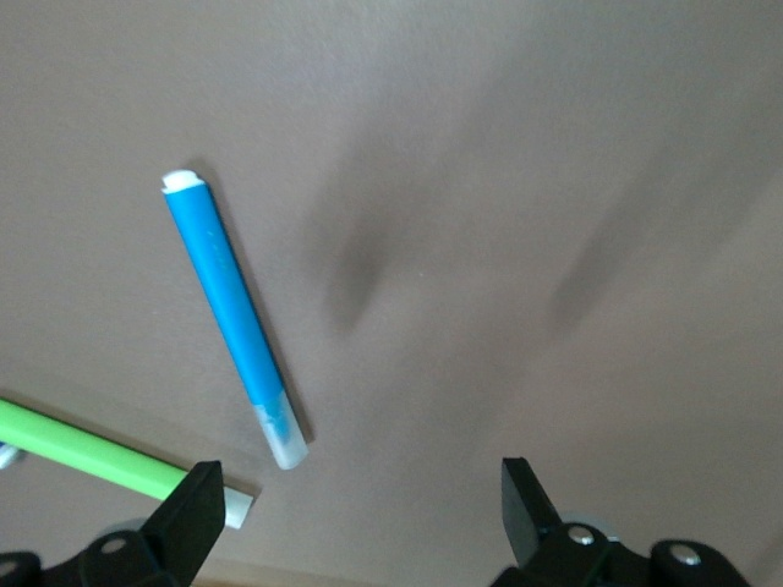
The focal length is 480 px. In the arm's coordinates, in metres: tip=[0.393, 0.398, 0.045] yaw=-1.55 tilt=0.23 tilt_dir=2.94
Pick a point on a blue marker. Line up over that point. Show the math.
Blue marker: at (189, 198)
Going straight down, the gripper lands at: (374, 394)
Error right in the picture ≈ -0.063 m
Error up in the picture ≈ 0.087 m
Picture right, in the arm's axes = (cos(yaw), sin(yaw)) = (cos(-1.55), sin(-1.55)) = (0.021, -1.000)
Picture up, in the arm's axes = (-sin(yaw), cos(yaw)) = (1.000, 0.021)
Move = error right × picture right + error up × picture up = -0.063 × (0.021, -1.000) + 0.087 × (1.000, 0.021) = (0.086, 0.065) m
New position = tip + move = (0.393, 0.398) + (0.086, 0.065) = (0.479, 0.463) m
Length of the move = √(0.086² + 0.065²) = 0.108 m
Lined up before moving (within 0.02 m)? 0.108 ≥ 0.02, so no
